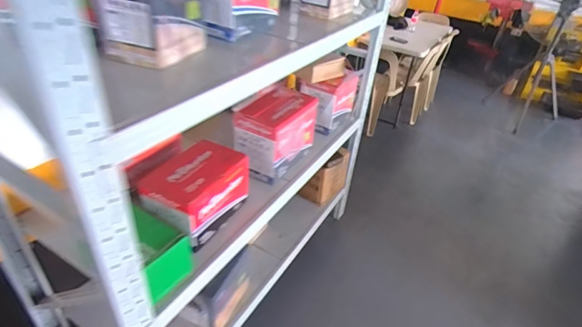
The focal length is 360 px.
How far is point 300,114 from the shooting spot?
4.245 feet

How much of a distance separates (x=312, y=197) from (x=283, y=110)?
0.652 metres

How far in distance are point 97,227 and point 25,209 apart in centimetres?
58.9

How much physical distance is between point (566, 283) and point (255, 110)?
180.1 cm

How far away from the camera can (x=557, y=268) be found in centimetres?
206.4

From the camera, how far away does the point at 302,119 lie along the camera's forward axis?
51.81 inches

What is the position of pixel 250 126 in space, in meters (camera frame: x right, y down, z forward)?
(-0.136, -0.124, 1.217)

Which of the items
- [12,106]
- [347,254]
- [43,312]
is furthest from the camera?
[347,254]

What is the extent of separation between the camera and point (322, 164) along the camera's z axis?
1475 millimetres

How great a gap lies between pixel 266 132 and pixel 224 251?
1.356ft

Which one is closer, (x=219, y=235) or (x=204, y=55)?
(x=204, y=55)

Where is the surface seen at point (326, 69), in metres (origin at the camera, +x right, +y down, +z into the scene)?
(0.146, -0.385, 1.470)

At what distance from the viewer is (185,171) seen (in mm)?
1055

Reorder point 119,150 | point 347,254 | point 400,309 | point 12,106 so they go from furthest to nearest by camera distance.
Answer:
point 347,254 → point 400,309 → point 12,106 → point 119,150

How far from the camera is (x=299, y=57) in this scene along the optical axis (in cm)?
97.2

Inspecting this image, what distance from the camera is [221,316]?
1.313m

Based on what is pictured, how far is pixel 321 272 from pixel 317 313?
21.7 centimetres

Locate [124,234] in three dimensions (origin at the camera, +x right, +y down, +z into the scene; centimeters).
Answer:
(-31.6, 13.5, 68.5)

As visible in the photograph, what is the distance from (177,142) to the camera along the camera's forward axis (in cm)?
121.3

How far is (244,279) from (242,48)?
0.862 m

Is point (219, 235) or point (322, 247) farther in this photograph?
point (322, 247)

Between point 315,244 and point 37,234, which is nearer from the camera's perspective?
point 37,234

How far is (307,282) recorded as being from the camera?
175.3 cm
